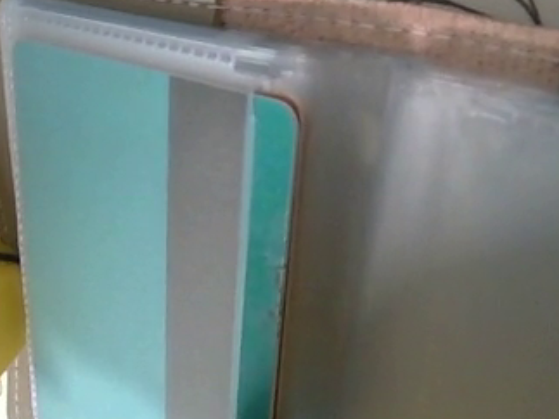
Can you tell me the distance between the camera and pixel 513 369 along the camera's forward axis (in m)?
0.07

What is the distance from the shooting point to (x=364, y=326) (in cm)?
8.0

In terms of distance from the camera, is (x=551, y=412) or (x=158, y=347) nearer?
(x=551, y=412)

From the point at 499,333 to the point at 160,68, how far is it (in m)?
0.05

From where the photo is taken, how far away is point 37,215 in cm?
11.1

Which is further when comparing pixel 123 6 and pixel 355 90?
pixel 123 6

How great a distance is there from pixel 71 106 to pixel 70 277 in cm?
2.9

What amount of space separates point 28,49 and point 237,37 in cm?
4.0

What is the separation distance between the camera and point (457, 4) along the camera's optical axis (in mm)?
75

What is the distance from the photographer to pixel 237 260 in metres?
0.09

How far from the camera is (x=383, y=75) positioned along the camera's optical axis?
72mm

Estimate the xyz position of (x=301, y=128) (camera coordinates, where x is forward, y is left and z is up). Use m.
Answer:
(0.077, -0.002, 0.009)

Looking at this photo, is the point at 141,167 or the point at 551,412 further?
the point at 141,167

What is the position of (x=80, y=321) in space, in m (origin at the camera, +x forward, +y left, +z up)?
(0.112, 0.033, -0.019)

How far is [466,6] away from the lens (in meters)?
0.07

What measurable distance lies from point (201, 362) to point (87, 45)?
0.155ft

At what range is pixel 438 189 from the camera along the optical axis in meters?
0.07
